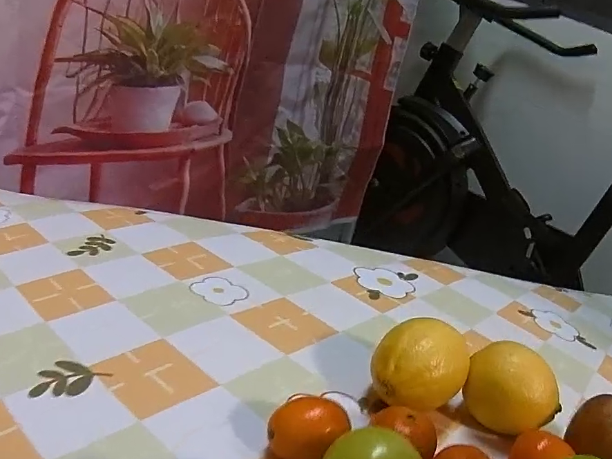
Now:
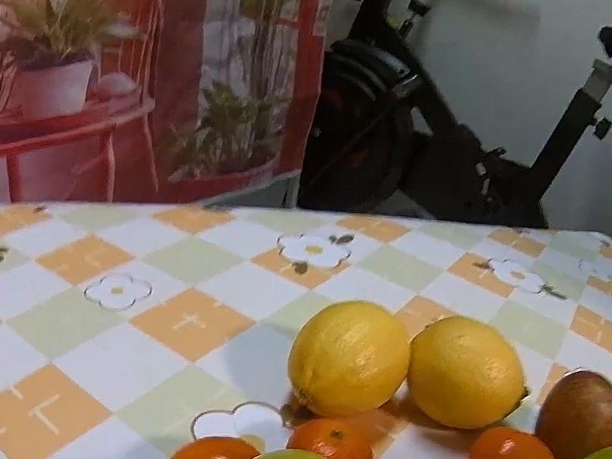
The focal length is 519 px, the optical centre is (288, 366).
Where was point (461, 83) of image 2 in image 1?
[515, 149]
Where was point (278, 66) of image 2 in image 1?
[348, 115]
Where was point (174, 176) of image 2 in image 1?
[241, 206]
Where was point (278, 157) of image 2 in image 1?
[338, 202]
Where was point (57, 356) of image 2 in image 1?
[168, 334]
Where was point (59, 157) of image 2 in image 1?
[139, 172]
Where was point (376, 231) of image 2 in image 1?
[437, 274]
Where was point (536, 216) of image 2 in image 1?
[574, 281]
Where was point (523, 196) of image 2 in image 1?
[564, 263]
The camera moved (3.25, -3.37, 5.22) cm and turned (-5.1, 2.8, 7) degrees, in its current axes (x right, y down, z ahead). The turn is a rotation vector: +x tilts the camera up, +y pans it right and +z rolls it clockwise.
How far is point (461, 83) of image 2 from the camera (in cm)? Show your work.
Match in image 1: (515, 149)
Lens distortion: too large to triangulate
Depth ≈ 127.7 cm
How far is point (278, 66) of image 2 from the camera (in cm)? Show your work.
Match in image 1: (348, 115)
Lens distortion: too large to triangulate
Depth ≈ 104.6 cm
